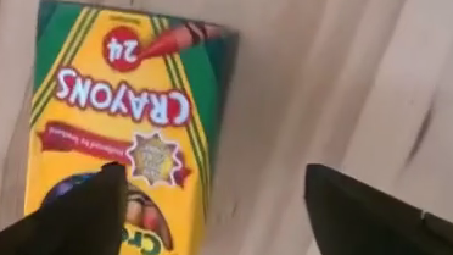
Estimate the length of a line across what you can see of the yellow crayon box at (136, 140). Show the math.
Real size ≈ 7.5 cm
Edge pixels: (30, 124), (212, 153)
Apparent size = sqrt((212 - 30)^2 + (153 - 124)^2) = 184 px
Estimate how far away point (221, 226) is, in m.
0.174
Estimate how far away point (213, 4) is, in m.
0.160
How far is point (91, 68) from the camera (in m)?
0.148
